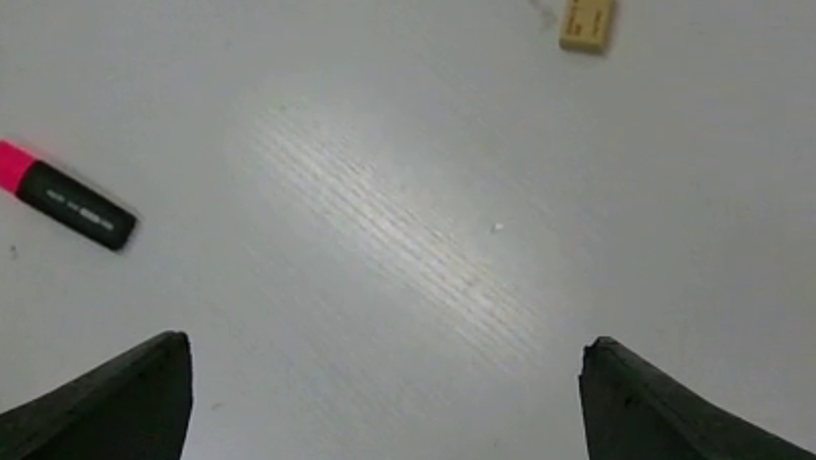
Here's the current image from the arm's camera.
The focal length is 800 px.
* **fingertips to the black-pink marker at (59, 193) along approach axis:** 9.3 in
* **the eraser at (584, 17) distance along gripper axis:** 10.7 in
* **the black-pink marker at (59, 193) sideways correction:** left by 7.9 in
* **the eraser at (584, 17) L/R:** right
